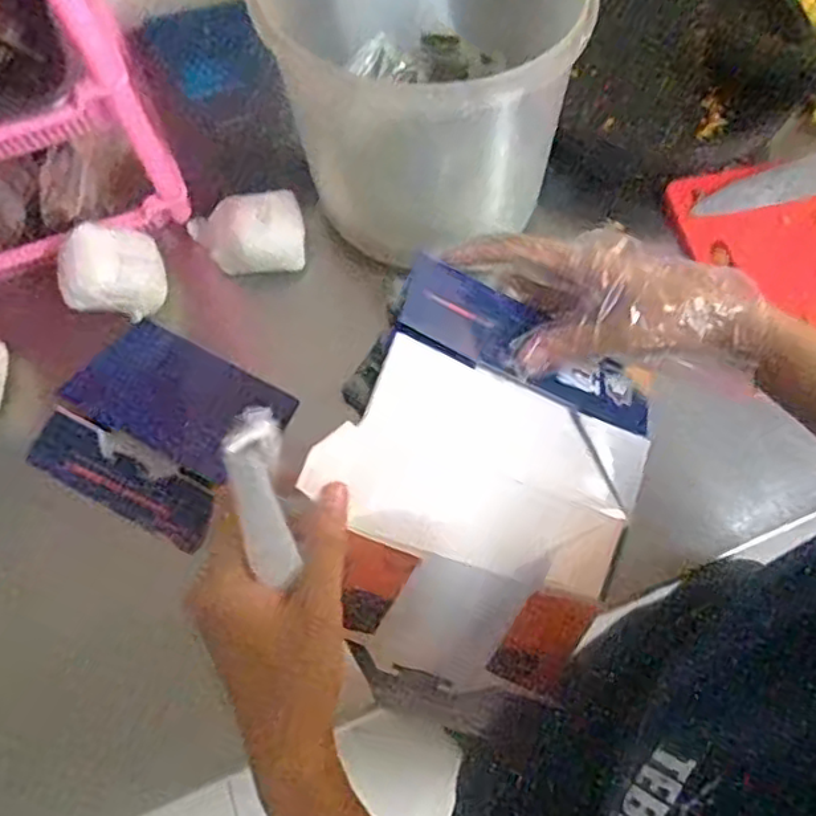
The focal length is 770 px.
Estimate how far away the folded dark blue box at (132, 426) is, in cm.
67.4
